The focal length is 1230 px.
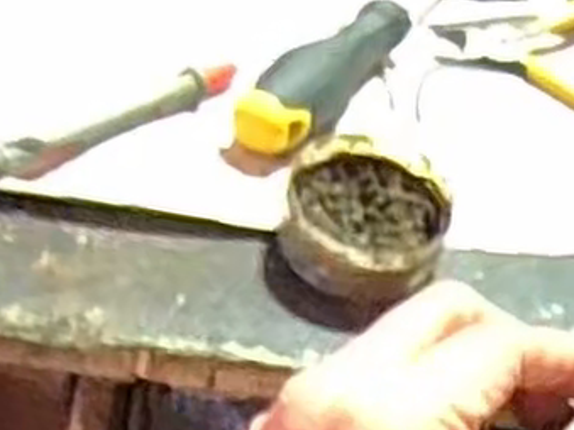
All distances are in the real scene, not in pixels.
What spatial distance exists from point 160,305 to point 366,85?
0.483 ft

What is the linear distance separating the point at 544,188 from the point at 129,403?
0.188 meters

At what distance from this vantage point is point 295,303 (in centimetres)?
38.7

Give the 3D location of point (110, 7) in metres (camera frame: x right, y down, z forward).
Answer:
(-0.073, -0.087, 0.512)

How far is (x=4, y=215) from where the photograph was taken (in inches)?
15.92

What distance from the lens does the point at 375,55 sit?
472mm

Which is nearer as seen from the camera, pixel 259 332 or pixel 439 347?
pixel 439 347

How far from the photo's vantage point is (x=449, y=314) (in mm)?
328

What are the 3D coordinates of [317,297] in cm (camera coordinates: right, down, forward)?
(1.0, 2.6, 38.9)

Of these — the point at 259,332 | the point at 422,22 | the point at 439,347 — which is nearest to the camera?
the point at 439,347

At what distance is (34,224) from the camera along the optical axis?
40.1 cm

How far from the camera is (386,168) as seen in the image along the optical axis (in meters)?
0.418

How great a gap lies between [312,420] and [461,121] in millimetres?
196

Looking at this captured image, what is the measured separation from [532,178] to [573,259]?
0.038m

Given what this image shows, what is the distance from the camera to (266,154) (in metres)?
0.430

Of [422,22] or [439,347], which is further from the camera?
[422,22]

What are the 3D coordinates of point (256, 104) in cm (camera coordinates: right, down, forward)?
(-1.1, -3.8, 42.4)

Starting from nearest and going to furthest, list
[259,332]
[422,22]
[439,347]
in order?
1. [439,347]
2. [259,332]
3. [422,22]

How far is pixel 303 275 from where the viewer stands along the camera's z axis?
0.390 m

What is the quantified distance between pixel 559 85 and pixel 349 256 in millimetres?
154

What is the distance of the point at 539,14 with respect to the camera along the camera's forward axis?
1.689 ft

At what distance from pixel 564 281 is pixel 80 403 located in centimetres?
18.0
